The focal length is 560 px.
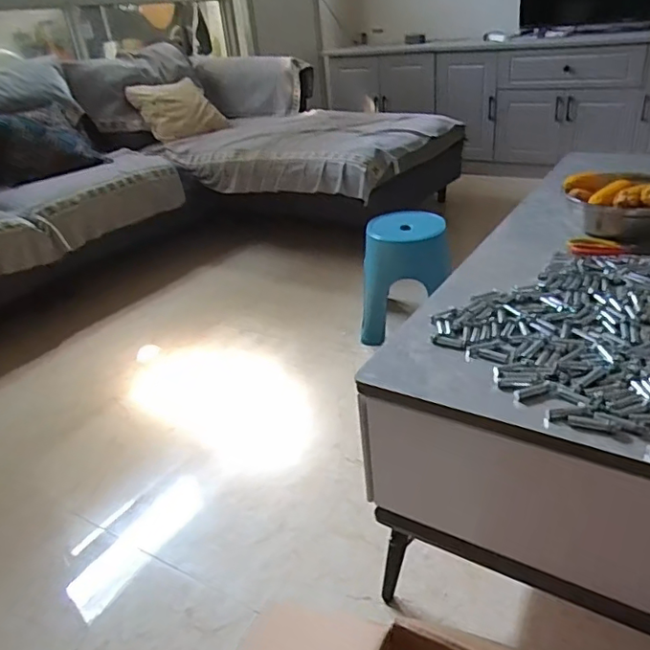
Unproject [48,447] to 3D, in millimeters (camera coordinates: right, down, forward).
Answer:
(-749, 331, 1573)

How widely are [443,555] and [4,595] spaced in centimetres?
88.0

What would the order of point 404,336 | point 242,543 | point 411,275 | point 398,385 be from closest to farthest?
point 398,385, point 404,336, point 242,543, point 411,275

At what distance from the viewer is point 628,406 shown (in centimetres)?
65.7

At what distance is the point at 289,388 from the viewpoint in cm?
202.8

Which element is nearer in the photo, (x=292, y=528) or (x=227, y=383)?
(x=292, y=528)

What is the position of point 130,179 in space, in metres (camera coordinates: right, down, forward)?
(-0.816, -0.614, 2.387)

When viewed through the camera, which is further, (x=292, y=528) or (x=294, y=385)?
(x=294, y=385)

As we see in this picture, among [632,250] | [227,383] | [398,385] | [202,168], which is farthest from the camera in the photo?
[202,168]

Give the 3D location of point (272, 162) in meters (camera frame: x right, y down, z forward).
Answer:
(-0.220, -0.684, 2.352)

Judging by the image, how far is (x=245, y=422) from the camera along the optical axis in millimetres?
1962

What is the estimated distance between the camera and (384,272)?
1.731 meters

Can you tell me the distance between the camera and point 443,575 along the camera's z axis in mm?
1010

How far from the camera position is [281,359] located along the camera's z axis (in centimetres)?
199.6

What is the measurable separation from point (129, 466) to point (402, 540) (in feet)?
2.498

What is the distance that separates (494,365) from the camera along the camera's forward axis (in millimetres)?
765

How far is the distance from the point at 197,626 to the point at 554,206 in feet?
3.920

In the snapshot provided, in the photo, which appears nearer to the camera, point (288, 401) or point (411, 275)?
point (411, 275)

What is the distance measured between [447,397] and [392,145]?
1.763m

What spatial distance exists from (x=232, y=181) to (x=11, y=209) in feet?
2.966

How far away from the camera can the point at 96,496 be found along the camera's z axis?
1.355 metres

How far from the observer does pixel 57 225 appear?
7.055ft

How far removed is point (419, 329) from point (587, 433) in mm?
300
